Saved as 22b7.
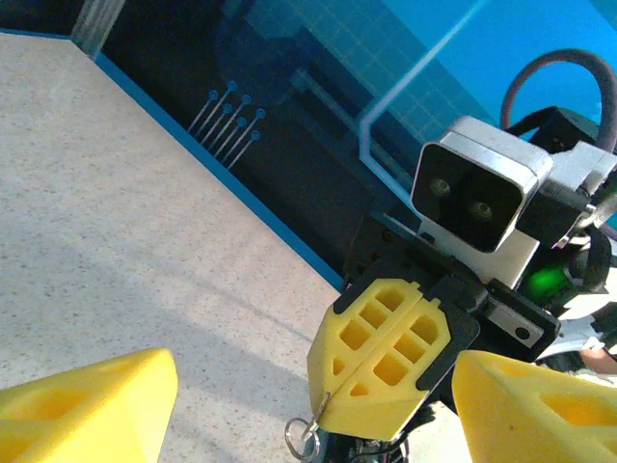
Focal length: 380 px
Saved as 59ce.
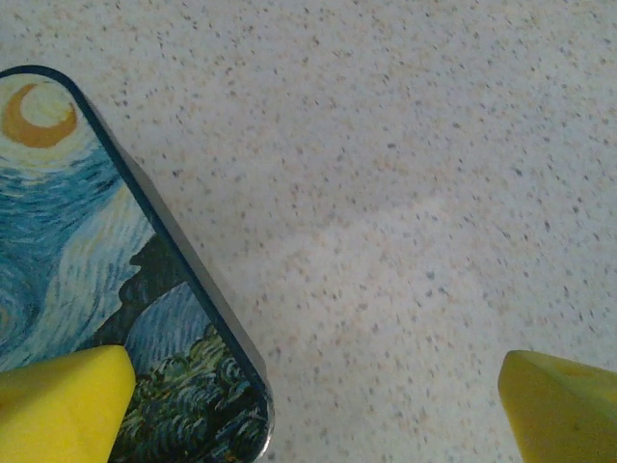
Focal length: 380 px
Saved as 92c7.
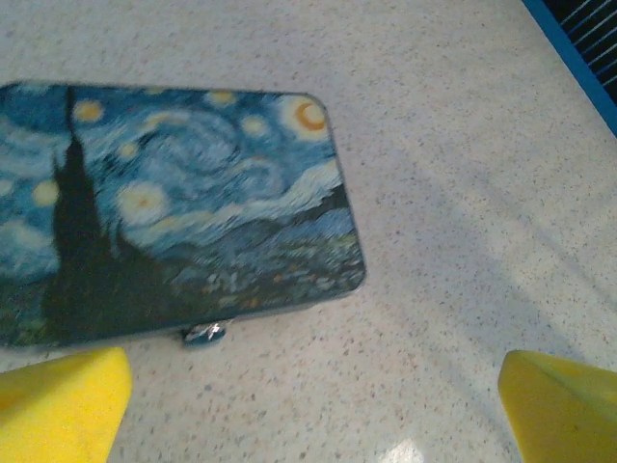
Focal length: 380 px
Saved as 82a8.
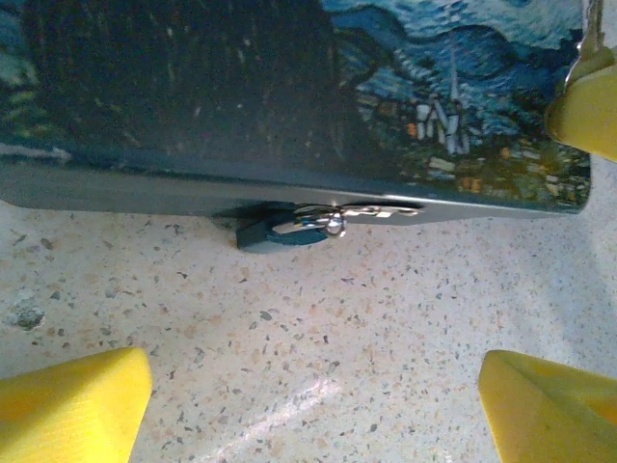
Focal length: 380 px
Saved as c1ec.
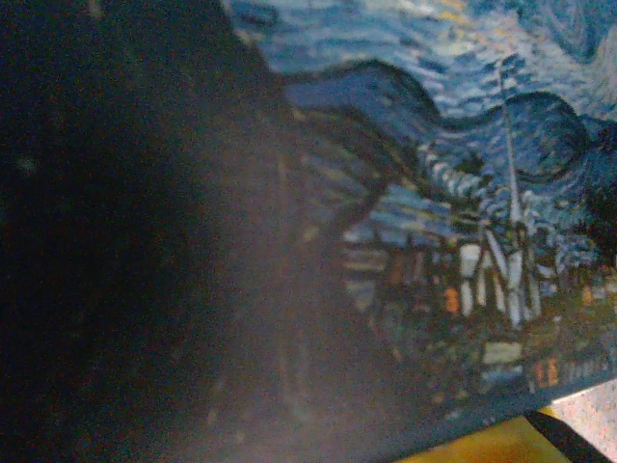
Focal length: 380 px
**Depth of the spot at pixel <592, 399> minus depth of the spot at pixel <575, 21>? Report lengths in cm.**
15.1

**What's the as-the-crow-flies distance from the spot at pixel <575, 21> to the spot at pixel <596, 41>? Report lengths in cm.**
0.9

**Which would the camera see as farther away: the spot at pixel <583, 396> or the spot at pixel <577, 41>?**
spot at pixel <583, 396>

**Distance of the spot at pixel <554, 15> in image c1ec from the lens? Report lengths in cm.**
6.4

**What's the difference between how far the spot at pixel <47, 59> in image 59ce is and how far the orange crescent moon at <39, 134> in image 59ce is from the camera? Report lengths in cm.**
8.5

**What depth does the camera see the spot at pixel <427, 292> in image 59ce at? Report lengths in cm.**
18.3

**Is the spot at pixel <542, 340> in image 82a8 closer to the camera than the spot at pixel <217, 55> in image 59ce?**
no

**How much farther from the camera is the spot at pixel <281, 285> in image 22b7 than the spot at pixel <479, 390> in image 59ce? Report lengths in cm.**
44.8

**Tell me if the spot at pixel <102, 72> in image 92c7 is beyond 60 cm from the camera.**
no

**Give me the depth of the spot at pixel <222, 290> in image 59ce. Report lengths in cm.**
17.3

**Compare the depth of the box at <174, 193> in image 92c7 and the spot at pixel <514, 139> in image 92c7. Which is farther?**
spot at pixel <514, 139> in image 92c7

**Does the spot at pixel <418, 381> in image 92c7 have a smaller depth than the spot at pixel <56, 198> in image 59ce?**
no

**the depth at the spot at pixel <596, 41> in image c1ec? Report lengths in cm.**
7.2

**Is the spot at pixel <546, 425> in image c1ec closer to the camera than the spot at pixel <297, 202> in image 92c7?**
yes

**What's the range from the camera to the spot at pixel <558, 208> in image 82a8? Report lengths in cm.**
11.2

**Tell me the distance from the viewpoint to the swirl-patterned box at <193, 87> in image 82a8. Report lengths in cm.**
5.4

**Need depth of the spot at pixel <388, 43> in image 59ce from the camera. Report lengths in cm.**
21.0

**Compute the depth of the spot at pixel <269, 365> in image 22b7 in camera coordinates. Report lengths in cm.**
49.0

